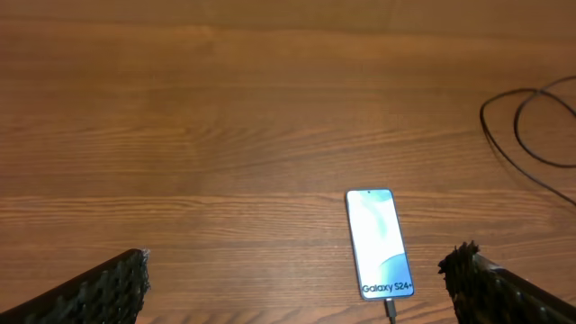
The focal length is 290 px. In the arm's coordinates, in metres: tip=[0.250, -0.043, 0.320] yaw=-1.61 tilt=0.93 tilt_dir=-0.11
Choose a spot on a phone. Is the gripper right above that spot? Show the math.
Phone: pixel (382, 266)
Where the gripper would land: (261, 298)
Offset right in the picture: about 0.170 m
Offset up in the picture: about 0.044 m
Picture right, in the arm's axes = (cos(yaw), sin(yaw)) = (cos(-1.61), sin(-1.61)) = (-0.039, -0.999)
Picture up, in the arm's axes = (-sin(yaw), cos(yaw)) = (0.999, -0.039)
Move = offset right * picture right + offset up * picture up = 0.170 * (-0.039, -0.999) + 0.044 * (0.999, -0.039) = (0.037, -0.172) m
New position = tip + move = (0.250, -0.043) + (0.037, -0.172) = (0.287, -0.215) m
Distance to move = sqrt(0.037^2 + (-0.172)^2) = 0.176 m
Lined up (within 0.02 m)? 0.176 >= 0.02, so no
